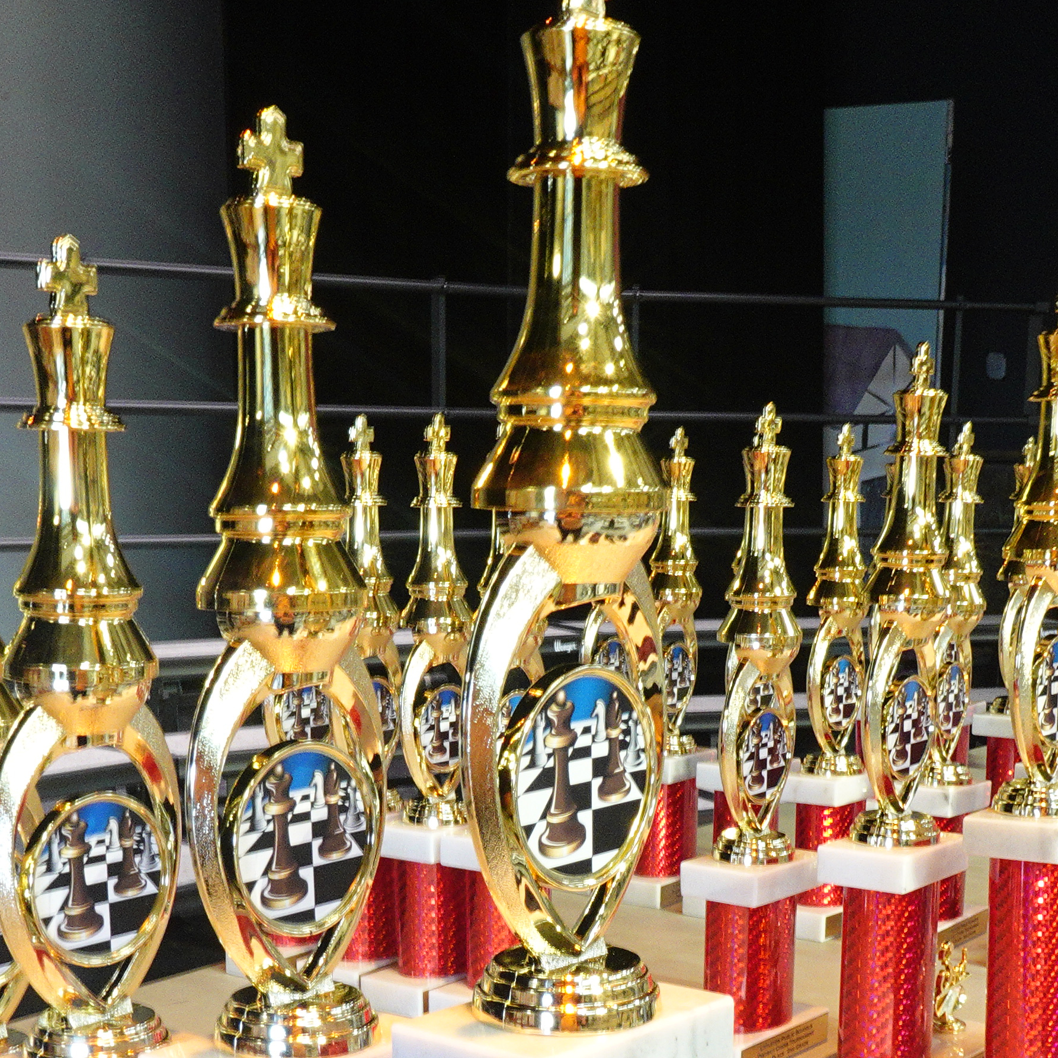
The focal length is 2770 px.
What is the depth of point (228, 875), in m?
0.73
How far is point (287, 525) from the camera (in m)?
0.72
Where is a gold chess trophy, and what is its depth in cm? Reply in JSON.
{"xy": [287, 651], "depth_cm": 73.1}
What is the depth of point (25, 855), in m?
0.77
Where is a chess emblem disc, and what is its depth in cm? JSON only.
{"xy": [579, 774], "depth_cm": 67.1}
